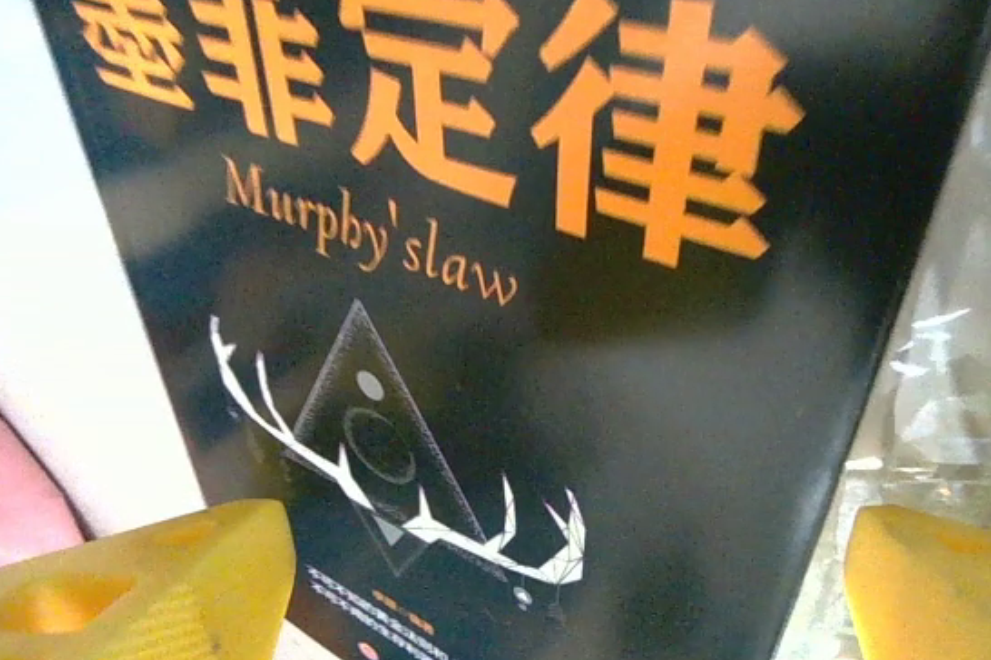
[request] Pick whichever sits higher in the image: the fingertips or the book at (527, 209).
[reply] In the image, the book at (527, 209) appears higher than the fingertips.
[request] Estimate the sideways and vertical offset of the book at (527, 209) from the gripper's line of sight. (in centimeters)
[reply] The offset is 1 cm left and 4 cm up.
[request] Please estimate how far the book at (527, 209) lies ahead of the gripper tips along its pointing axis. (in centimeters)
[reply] I'd say 2 cm.
